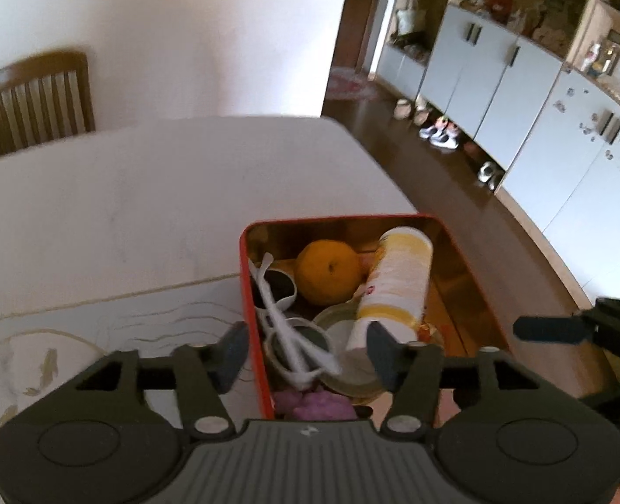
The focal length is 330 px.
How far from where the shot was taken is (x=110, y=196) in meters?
0.290

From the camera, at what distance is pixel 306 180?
35.2 centimetres

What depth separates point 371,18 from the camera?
231.5 centimetres

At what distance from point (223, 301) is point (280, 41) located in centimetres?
103.4

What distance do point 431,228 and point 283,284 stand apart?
0.145 meters

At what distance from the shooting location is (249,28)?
870 mm

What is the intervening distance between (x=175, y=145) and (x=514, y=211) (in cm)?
192.7

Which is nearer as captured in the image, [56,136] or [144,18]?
[144,18]

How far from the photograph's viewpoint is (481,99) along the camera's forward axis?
170.2 centimetres

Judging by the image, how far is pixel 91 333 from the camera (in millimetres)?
200

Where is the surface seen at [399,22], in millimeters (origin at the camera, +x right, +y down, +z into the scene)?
(755, -1940, 2194)

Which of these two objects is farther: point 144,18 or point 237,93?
point 237,93

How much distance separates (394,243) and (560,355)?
1515mm

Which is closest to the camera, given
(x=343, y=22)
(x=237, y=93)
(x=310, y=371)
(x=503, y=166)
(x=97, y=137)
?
(x=310, y=371)

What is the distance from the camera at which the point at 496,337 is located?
0.694 feet

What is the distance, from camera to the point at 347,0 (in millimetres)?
2135

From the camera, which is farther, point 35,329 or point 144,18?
point 144,18

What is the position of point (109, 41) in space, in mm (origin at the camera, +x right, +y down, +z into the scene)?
(-616, -648, 710)

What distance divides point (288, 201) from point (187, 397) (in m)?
0.272

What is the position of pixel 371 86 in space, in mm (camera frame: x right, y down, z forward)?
(535, -1445, 2569)

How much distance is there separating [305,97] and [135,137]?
94.0 cm

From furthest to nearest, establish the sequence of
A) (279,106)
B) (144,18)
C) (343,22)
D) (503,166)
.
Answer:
(343,22) → (503,166) → (279,106) → (144,18)

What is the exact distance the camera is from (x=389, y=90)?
2516 millimetres
